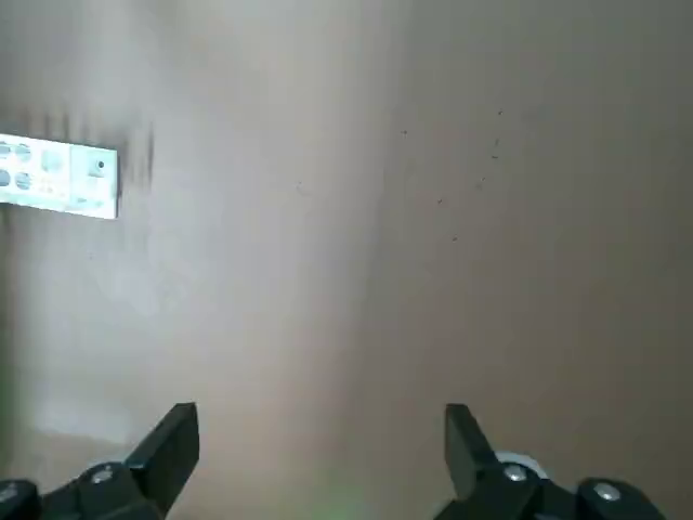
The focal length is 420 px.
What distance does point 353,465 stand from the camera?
25.54 inches

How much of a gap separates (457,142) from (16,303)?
0.714 meters

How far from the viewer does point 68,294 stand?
64.7 centimetres

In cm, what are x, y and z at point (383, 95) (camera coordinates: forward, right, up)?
(54.8, 4.7, 21.8)

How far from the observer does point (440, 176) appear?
0.558 meters

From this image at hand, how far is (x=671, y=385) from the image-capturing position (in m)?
0.575

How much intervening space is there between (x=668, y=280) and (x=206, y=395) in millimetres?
681

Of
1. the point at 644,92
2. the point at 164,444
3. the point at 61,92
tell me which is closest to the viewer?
the point at 164,444

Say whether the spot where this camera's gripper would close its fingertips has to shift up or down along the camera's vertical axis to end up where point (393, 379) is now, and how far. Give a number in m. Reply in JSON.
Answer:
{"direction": "down", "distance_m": 0.119}

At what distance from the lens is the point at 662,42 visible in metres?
0.503

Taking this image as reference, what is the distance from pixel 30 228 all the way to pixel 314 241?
0.439 m

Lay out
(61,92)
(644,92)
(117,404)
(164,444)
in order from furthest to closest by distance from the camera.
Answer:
(117,404), (61,92), (644,92), (164,444)

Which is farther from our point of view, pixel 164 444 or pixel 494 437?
pixel 494 437

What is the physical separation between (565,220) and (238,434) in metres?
0.576

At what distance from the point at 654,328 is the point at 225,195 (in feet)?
2.027

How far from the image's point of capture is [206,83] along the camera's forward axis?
1.865 ft

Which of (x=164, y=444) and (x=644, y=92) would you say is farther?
(x=644, y=92)

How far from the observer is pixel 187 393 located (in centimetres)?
65.6

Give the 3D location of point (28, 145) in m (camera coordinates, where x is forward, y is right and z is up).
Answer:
(0.510, -0.391, 0.142)

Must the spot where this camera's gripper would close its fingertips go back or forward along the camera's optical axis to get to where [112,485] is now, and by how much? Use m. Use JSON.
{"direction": "back", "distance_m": 0.063}

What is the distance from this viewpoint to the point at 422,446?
631 mm

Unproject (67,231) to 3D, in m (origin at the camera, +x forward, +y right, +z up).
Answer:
(0.629, -0.424, 0.046)

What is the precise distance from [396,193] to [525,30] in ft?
0.833

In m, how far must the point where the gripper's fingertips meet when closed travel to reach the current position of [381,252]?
0.438

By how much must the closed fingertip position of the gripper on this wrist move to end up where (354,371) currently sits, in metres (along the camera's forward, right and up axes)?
(0.465, 0.018, -0.107)

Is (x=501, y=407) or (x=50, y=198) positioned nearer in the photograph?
(x=50, y=198)

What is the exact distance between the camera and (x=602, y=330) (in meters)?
0.572
